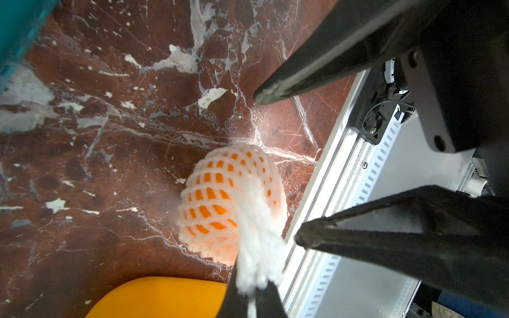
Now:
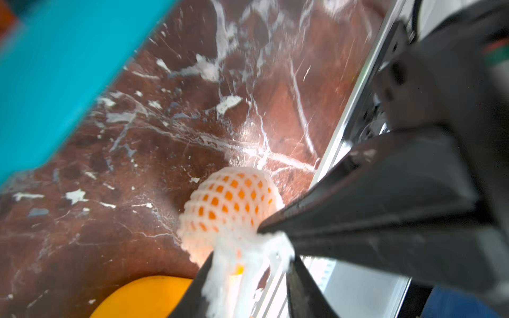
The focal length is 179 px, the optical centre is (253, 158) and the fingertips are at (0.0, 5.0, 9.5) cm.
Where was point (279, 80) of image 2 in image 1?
[269, 66]
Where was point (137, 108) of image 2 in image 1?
[109, 111]
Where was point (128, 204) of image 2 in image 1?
[112, 210]
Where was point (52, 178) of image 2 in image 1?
[29, 189]
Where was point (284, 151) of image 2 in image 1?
[279, 144]
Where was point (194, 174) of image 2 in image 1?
[180, 175]
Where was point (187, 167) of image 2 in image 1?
[171, 168]
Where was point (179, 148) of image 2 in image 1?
[160, 149]
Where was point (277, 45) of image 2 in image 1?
[265, 25]
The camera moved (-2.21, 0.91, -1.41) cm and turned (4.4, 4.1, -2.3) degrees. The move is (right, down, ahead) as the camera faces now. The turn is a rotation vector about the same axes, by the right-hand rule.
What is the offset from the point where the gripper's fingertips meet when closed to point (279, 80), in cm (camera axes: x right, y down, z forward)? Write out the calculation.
Same point in image 1: (269, 66)
Lens distortion: small
Corrected for the turn = (269, 66) rotated by (-4.4, -4.1, 2.3) degrees = (259, 84)
Parallax in x = 259 − 279 = -20 px
Pixels from centre = 259 − 253 = 6 px
Depth = (focal length × move right − pixels from centre × move ahead) / parallax = (179 × (-2.21) − 6 × (-1.41)) / (-20) = (-395.59 − (-8.46)) / (-20) = -387.13 / (-20) = 19.4 cm
Right of the camera ≈ 2.9 cm
Down from the camera ≈ -7.9 cm
Offset = (right, down, depth) − fingertips = (2.9, -7.9, 19.4) − (0.0, 5.0, 9.5) = (2.9, -12.9, 9.9) cm
If I closed now, would that point be between the fingertips? no
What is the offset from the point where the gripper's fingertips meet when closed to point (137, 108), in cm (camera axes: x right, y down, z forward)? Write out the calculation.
Same point in image 1: (109, 111)
Lens distortion: small
Corrected for the turn = (109, 111) rotated by (-4.4, -4.1, 2.3) degrees = (92, 117)
Parallax in x = 92 − 137 = -45 px
Pixels from centre = 92 − 253 = -161 px
Depth = (focal length × move right − pixels from centre × move ahead) / parallax = (179 × (-2.21) − (-161) × (-1.41)) / (-45) = (-395.59 − 227.01) / (-45) = -622.6 / (-45) = 13.8 cm
Right of the camera ≈ -8.9 cm
Down from the camera ≈ -3.6 cm
Offset = (right, down, depth) − fingertips = (-8.9, -3.6, 13.8) − (0.0, 5.0, 9.5) = (-8.9, -8.6, 4.3) cm
If I closed now, would that point be between the fingertips? no
